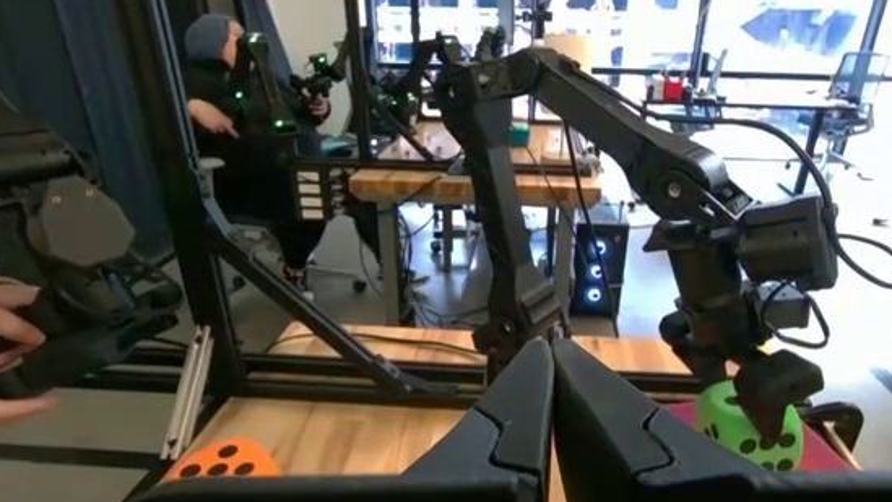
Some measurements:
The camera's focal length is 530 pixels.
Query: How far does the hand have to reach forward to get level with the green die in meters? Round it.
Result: 0.30 m
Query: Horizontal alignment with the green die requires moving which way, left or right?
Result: right
